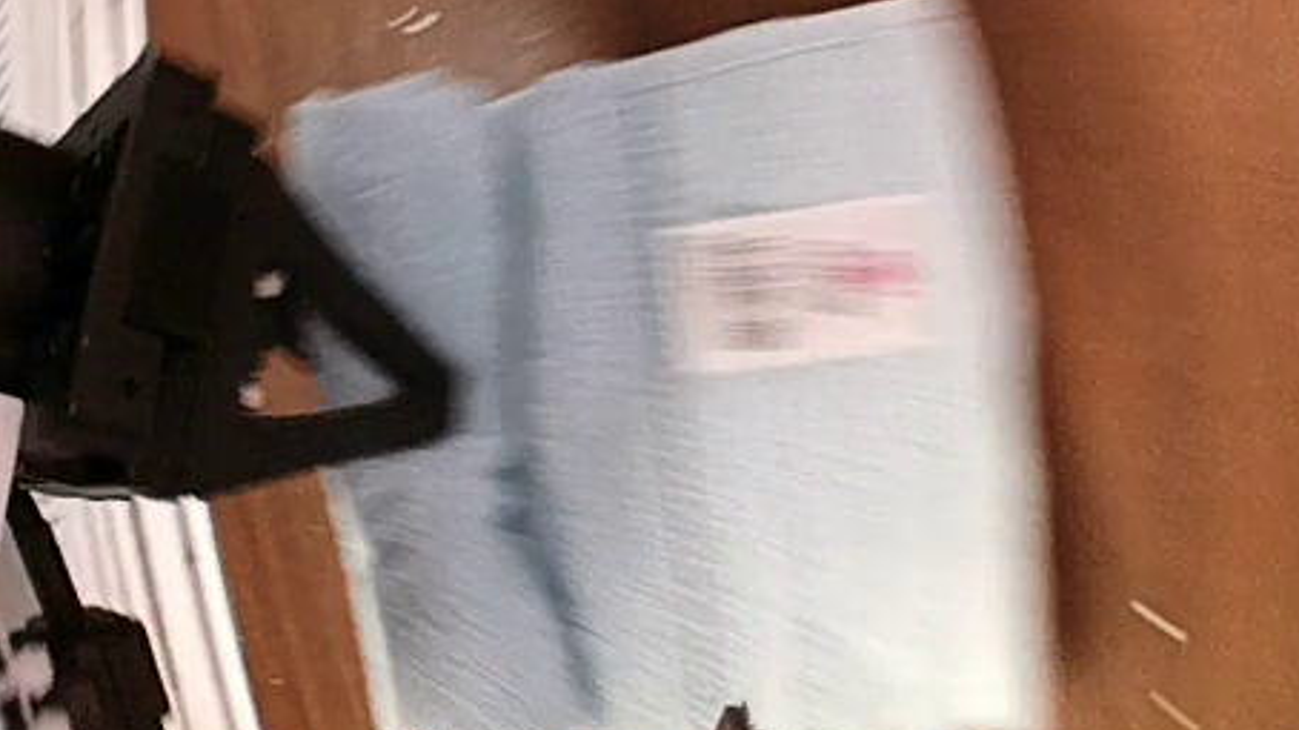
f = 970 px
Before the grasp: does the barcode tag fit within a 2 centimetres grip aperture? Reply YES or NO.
NO
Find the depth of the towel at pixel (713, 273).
About 20.9 centimetres from the camera.
